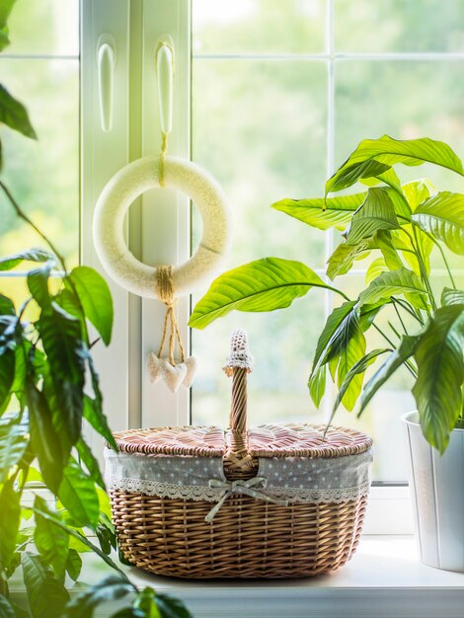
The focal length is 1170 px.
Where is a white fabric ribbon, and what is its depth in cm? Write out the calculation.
Position in the image: (241, 490)
Endpoints: (211, 488), (286, 500)
Size in the image = √((286 − 211)² + (500 − 488)²) = 76 px
Physical size ≈ 10.8 cm
Distance from the camera = focal length × physical size / size in the image = 1170 × 10.8 / 76 = 166.3 cm
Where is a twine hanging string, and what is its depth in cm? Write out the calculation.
Position in the image: (170, 313)
Endpoints: (163, 267), (175, 363)
Size in the image = √((175 − 163)² + (363 − 267)²) = 97 px
Physical size ≈ 15.5 cm
Distance from the camera = focal length × physical size / size in the image = 1170 × 15.5 / 97 = 187.0 cm
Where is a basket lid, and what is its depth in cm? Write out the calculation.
Position in the image: (255, 440)
Endpoints: (107, 444), (371, 440)
Size in the image = √((371 − 107)² + (444 − 440)²) = 264 px
Physical size ≈ 39.5 cm
Distance from the camera = focal length × physical size / size in the image = 1170 × 39.5 / 264 = 175.1 cm
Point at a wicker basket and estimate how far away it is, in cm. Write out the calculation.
Position in the image: (238, 498)
Endpoints: (112, 500), (366, 494)
Size in the image = √((366 − 112)² + (500 − 494)²) = 254 px
Physical size ≈ 36.7 cm
Distance from the camera = focal length × physical size / size in the image = 1170 × 36.7 / 254 = 169.1 cm
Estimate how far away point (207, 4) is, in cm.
195.1
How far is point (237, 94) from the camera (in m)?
1.959
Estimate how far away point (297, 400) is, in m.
1.986
